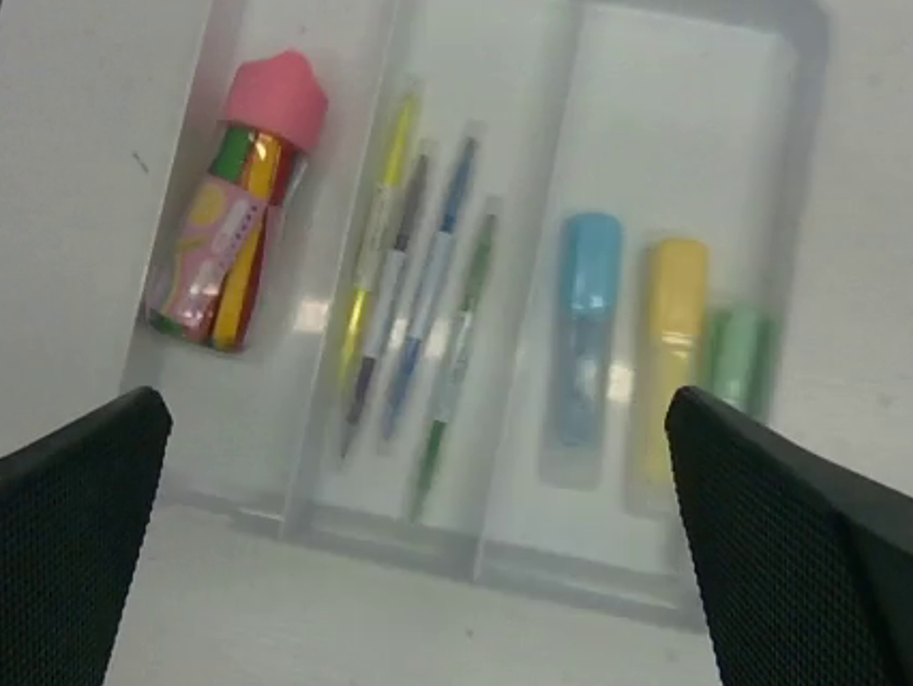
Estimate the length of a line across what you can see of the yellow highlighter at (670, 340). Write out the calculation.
Actual size ≈ 12.3 cm
Edges: (654, 514), (681, 238)
Apparent size = √((681 − 654)² + (514 − 238)²) = 277 px
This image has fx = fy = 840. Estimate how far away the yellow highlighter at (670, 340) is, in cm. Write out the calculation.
Distance from the camera = focal length × actual size ÷ apparent size = 840 × 12.3 ÷ 277 = 37.3 cm
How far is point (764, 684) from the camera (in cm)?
10.6
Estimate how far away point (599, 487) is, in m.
0.37
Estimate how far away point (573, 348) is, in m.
0.38
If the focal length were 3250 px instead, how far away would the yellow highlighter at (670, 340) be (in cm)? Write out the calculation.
Distance from the camera = focal length × actual size ÷ apparent size = 3250 × 12.3 ÷ 277 = 144.3 cm
